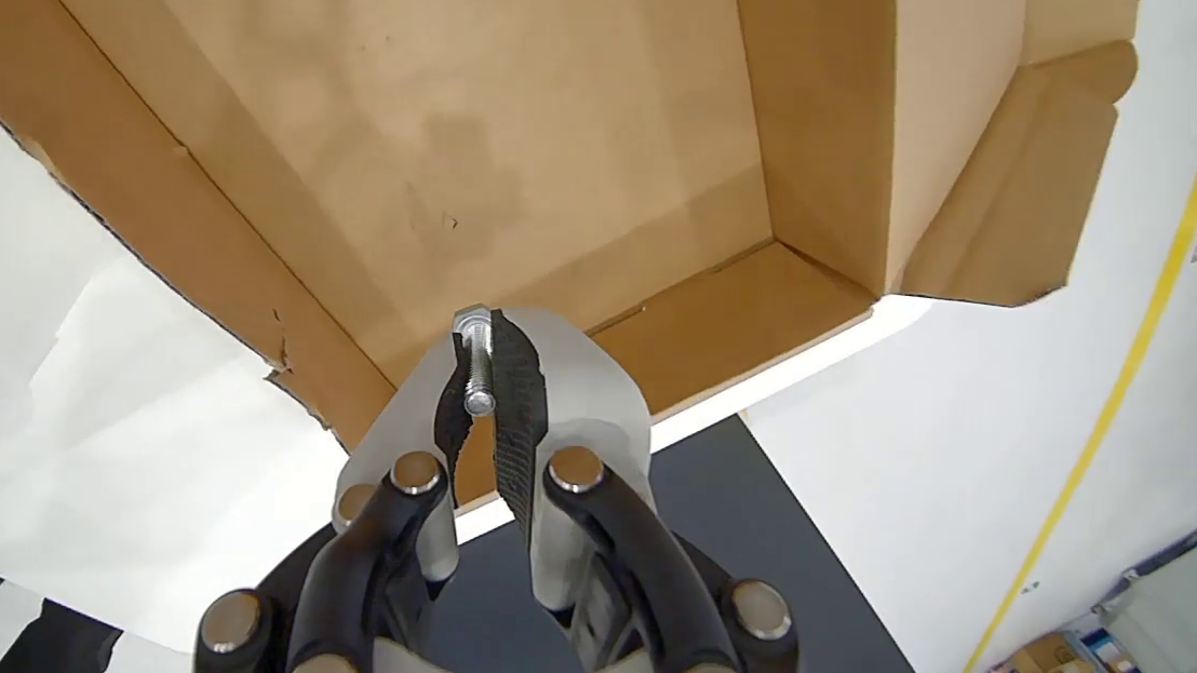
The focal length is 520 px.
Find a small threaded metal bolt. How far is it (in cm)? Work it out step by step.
Position in the image: (471, 322)
Endpoints: (471, 307), (476, 416)
Size in the image = √((476 - 471)² + (416 - 307)²) = 109 px
Real size ≈ 2.7 cm
Distance from the camera = focal length · real size / size in the image = 520 · 2.7 / 109 = 12.9 cm
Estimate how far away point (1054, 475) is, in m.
2.087
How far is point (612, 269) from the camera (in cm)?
24.5
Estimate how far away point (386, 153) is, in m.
0.197
